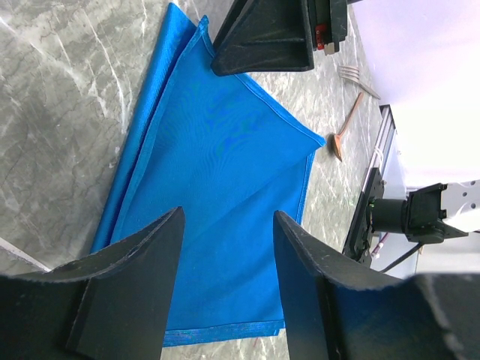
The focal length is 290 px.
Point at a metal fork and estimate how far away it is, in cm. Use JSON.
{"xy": [350, 73], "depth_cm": 48.8}
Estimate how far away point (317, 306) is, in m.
0.064
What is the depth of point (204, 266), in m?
0.247
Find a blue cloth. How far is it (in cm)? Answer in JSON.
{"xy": [214, 149], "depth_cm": 25.7}
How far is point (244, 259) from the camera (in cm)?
28.7
